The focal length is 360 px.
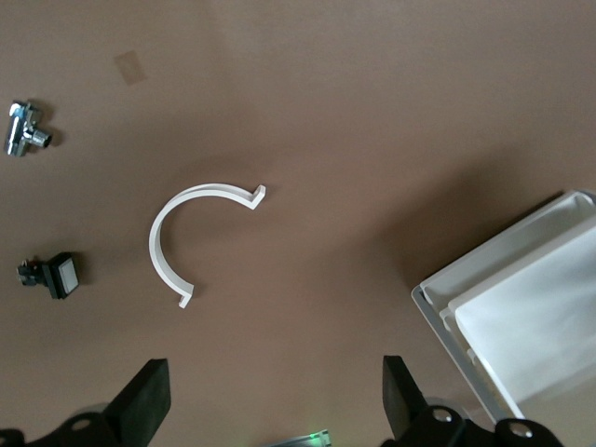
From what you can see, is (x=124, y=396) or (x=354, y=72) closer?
(x=124, y=396)

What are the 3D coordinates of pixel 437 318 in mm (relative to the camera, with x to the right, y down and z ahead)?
(182, 121, 480)

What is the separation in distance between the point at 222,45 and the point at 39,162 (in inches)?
9.59

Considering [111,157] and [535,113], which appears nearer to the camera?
[111,157]

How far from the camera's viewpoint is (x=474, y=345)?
40.4cm

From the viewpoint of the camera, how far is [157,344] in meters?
0.524

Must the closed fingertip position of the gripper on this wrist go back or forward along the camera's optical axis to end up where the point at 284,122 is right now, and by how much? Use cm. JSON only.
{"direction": "forward", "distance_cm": 25.4}

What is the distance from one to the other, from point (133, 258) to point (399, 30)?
1.378 feet

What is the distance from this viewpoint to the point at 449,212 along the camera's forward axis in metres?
0.494

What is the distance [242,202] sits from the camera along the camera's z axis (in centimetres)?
42.8

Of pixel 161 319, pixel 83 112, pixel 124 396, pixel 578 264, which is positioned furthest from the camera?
pixel 161 319

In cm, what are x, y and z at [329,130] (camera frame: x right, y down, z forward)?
(3.4, -11.5, 42.9)

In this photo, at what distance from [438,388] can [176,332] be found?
460 mm

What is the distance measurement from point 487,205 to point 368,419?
1.406ft

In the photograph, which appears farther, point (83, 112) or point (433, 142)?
point (433, 142)

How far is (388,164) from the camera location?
1.492 ft

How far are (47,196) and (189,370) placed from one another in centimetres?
31.4

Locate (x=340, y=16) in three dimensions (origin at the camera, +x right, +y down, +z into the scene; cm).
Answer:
(4.2, -22.4, 38.0)

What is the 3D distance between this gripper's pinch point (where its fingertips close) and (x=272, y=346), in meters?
0.408

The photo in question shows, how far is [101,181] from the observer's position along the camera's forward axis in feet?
1.376

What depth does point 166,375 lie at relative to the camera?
0.149 m

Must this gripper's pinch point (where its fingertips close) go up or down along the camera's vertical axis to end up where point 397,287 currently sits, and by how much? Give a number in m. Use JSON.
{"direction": "down", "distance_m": 0.026}

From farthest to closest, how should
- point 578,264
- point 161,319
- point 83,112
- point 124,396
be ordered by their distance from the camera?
1. point 161,319
2. point 578,264
3. point 83,112
4. point 124,396

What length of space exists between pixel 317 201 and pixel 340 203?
0.101ft

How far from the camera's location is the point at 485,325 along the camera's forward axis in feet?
1.421

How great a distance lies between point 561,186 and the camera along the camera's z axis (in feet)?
1.634

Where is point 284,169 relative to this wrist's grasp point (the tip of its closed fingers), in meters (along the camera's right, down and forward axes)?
(-0.010, -0.133, 0.277)
